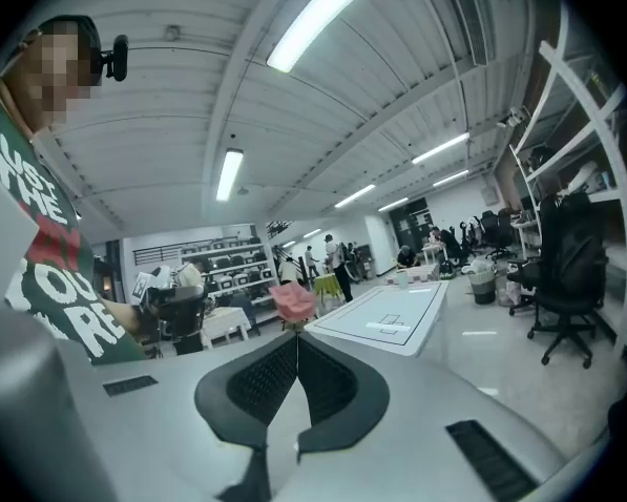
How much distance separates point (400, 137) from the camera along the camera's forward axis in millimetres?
2429

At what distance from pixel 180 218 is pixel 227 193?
6.258 ft

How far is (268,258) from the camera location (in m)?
4.029

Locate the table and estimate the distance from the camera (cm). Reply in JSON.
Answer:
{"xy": [388, 317], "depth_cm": 71.2}

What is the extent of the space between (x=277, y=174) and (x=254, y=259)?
6.608ft

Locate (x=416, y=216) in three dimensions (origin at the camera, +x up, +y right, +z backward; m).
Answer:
(1.238, 3.754, -5.254)

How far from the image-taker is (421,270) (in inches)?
79.09

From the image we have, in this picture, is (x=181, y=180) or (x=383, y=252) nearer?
(x=181, y=180)

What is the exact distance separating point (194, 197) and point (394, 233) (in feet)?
20.587

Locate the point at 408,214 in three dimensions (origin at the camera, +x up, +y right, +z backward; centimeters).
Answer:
(133.3, 349.8, -540.8)

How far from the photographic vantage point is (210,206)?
308.3cm

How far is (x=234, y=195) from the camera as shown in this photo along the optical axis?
305.8cm

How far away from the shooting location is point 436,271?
75.72 inches

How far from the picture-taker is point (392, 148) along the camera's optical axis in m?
2.785

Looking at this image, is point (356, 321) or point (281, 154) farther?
point (281, 154)

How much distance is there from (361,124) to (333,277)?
3330mm

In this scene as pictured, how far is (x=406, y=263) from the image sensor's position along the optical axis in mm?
4028
